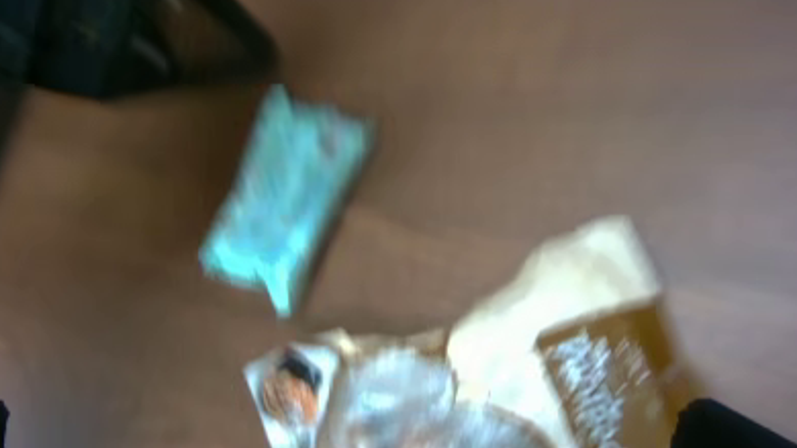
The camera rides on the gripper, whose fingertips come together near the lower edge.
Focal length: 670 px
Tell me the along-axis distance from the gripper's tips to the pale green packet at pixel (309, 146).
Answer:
32.4cm.
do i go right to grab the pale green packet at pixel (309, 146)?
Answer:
No.
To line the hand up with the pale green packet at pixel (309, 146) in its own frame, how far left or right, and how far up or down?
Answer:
Left: 3.2cm, down: 8.1cm.
